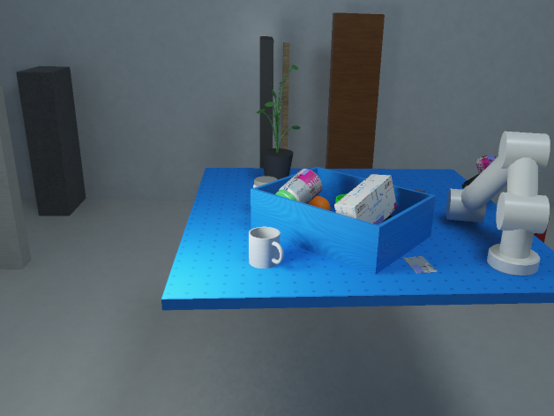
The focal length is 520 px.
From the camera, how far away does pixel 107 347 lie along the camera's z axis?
96.18 inches

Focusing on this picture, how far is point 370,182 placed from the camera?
1341 mm

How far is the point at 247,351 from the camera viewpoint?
7.899 feet

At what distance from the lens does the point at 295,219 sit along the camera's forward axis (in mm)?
1333

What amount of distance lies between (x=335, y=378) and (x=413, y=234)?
1.124 metres

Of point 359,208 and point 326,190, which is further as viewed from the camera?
point 326,190

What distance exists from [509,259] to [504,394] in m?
1.193

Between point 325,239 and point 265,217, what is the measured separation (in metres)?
0.199

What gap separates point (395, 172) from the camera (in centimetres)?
199.8

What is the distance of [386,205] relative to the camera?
52.88 inches

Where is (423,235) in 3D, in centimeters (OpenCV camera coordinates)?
(39.6, 7.4, 138.5)

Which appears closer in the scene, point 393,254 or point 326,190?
point 393,254

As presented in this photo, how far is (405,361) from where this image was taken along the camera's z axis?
233.5 cm

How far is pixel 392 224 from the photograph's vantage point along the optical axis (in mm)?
1217

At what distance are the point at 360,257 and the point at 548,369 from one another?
5.201 ft

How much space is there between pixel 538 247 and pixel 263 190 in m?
0.759

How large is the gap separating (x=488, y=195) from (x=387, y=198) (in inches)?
11.05

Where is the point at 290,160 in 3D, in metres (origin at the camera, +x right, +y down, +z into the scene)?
(0.049, -0.167, 1.827)

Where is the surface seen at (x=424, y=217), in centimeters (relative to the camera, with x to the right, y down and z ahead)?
(39.2, 2.6, 136.0)

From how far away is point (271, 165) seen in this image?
1.811m
